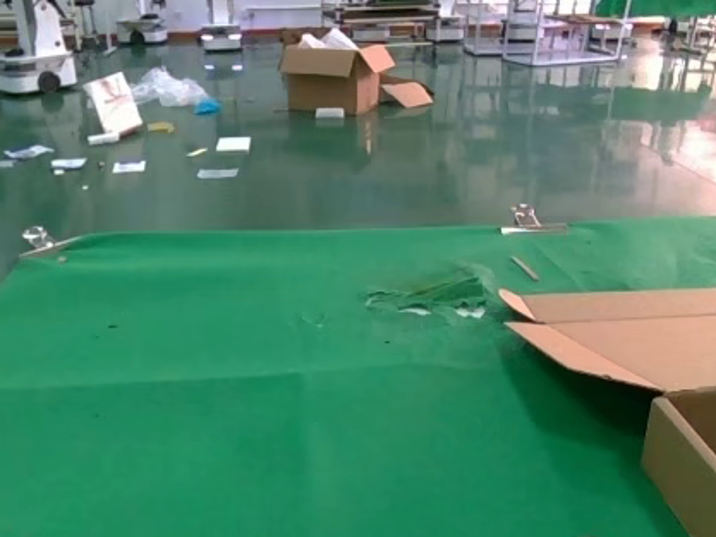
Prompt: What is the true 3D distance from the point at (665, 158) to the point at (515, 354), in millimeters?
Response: The distance is about 3266 mm.

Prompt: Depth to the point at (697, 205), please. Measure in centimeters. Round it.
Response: Roughly 294 cm from the viewpoint.

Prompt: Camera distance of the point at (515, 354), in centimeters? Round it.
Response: 54 cm.

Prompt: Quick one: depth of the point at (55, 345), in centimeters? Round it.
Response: I'd estimate 54 cm.

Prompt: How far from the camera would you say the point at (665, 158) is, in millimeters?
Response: 3433 mm, roughly.

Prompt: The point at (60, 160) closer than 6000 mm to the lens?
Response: Yes.

